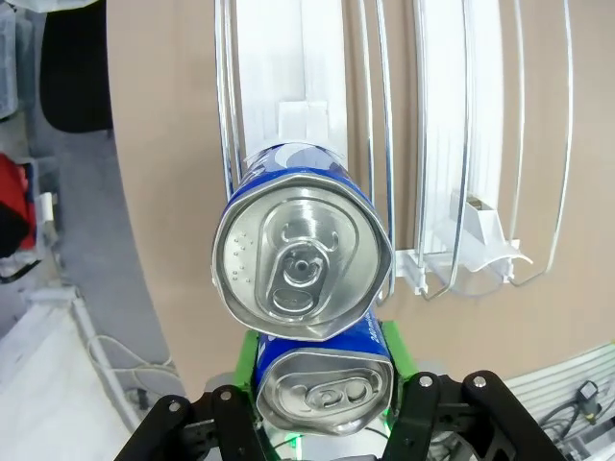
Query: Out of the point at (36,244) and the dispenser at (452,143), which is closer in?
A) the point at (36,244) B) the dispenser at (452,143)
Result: B
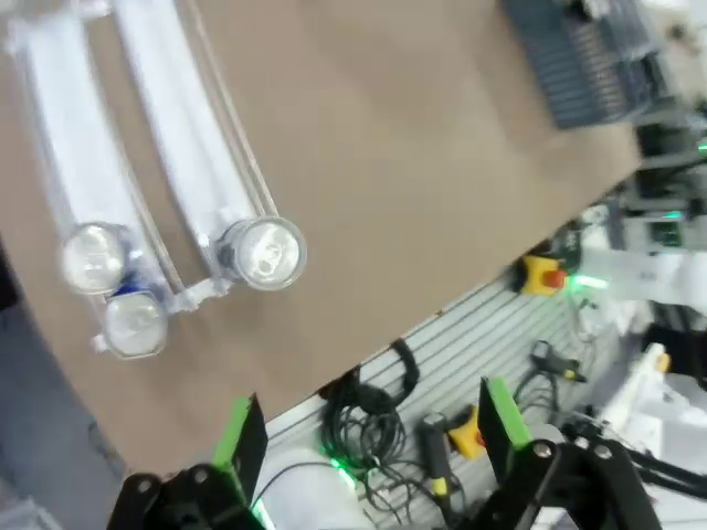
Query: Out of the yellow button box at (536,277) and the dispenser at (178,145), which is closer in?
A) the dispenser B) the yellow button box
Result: A
